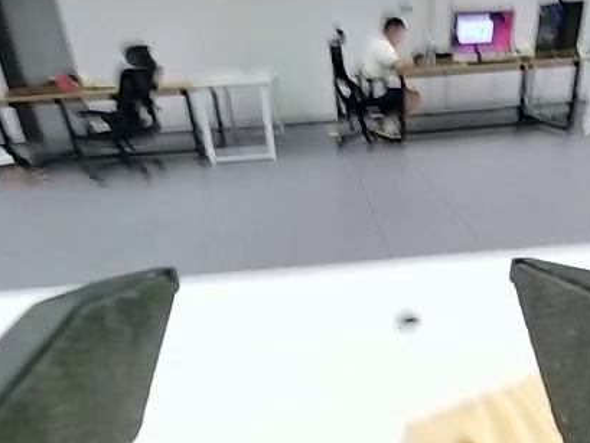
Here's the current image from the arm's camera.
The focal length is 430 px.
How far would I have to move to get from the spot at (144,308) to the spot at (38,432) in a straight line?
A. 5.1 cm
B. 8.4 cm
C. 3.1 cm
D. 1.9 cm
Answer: C
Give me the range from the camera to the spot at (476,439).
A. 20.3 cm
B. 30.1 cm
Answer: B
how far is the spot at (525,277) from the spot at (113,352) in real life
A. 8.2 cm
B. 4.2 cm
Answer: A
